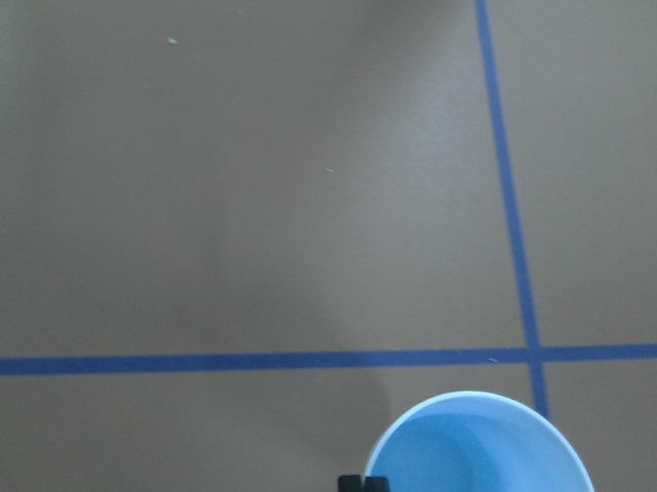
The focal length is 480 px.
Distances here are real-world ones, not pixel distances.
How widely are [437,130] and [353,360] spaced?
6.96 inches

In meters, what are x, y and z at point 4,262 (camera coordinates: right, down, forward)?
(-0.194, 0.009, 0.285)

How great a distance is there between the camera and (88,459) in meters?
0.261

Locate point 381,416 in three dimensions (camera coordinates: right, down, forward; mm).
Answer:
(32, 102, 288)

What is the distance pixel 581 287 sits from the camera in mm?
329

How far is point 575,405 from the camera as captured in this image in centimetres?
30.5

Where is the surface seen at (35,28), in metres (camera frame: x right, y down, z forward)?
(-0.205, -0.154, 0.331)

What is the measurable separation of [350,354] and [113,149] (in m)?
0.204

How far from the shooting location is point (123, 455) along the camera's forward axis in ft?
0.867

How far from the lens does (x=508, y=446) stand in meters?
0.218

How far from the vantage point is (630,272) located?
33.7cm

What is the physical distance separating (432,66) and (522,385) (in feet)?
0.785

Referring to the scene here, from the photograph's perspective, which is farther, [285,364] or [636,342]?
[636,342]

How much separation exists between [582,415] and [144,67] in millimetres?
375

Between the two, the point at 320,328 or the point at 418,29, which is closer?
the point at 320,328

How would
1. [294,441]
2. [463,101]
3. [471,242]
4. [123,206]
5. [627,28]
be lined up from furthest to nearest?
[627,28] → [463,101] → [471,242] → [123,206] → [294,441]

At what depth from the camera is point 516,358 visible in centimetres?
30.9

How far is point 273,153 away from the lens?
12.89 inches

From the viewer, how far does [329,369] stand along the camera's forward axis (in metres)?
0.292

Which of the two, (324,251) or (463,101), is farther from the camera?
(463,101)

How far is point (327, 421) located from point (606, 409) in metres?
0.181

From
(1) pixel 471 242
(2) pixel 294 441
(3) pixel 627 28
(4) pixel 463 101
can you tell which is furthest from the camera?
(3) pixel 627 28
